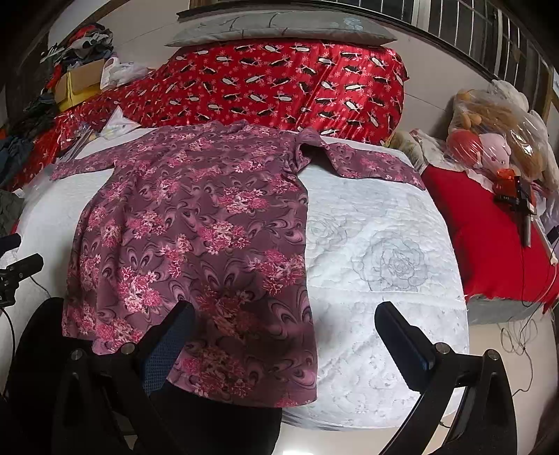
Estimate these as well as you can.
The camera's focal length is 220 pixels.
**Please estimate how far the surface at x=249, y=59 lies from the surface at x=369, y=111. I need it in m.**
My estimate is 0.379m.

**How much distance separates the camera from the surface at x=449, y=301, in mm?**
The depth is 216mm.

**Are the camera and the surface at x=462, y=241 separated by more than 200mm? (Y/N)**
Y

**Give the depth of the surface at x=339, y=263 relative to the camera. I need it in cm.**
24.9cm from the camera.

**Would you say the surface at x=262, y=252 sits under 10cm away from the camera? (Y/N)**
N

